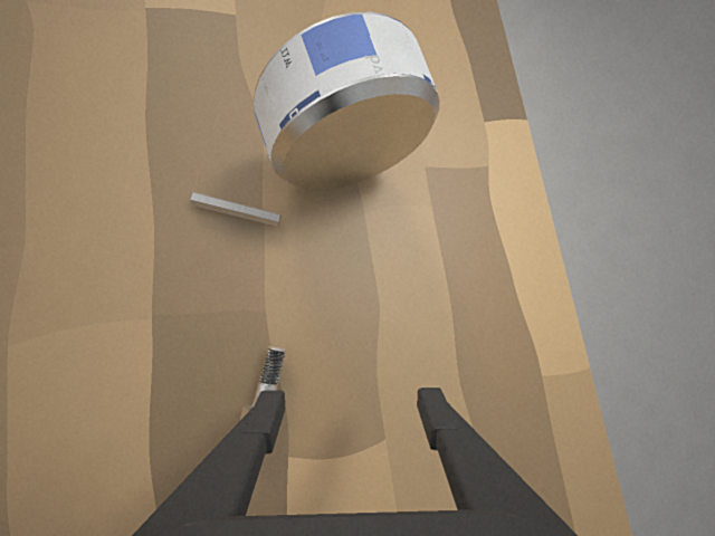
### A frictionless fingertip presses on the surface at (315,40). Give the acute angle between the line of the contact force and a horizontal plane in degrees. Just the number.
62

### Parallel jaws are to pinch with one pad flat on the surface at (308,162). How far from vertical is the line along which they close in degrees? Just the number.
90

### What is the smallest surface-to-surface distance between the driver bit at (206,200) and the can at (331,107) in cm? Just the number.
1.9

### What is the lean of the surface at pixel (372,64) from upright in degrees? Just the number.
87

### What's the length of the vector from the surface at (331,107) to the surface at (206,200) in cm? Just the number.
9.1

